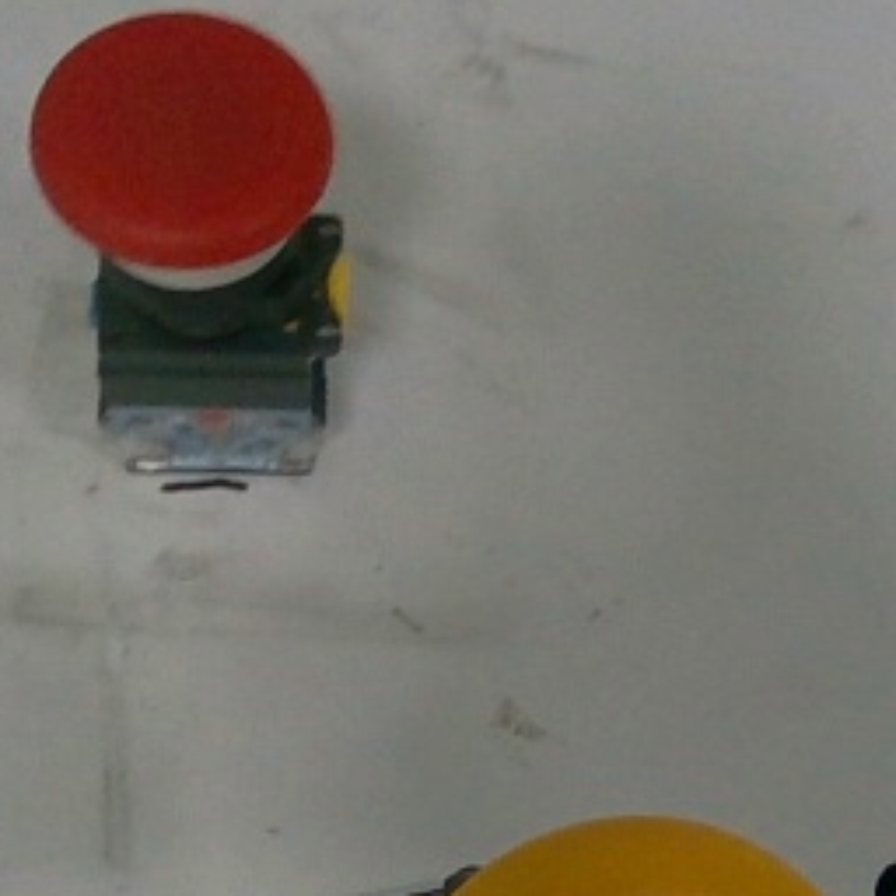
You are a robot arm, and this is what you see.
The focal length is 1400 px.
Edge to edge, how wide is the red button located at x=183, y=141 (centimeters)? 3.7
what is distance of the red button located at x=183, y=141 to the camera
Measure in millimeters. 177
